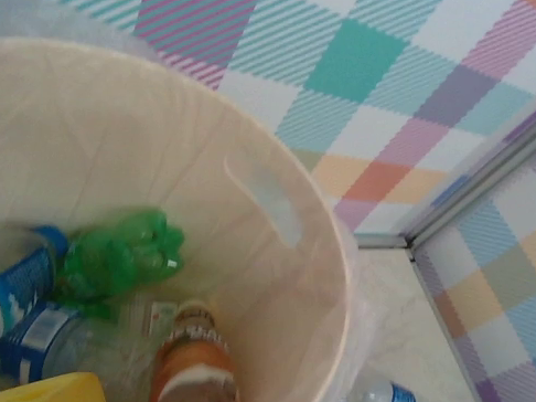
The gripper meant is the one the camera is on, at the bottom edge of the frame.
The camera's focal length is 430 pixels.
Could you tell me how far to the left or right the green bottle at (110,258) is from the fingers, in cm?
Close to 17.0 cm left.

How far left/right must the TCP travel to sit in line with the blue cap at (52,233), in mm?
I'd say 224 mm left.

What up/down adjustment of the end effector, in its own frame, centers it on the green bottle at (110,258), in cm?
It's 10.4 cm down in the gripper's frame.

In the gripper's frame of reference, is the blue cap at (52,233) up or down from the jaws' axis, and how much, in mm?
It's 88 mm down in the gripper's frame.

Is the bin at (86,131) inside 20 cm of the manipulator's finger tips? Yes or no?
No

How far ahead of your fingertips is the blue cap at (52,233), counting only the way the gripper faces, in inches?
Roughly 10.2 in.

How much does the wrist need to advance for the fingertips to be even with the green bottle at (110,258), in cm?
About 24.3 cm, forward only.

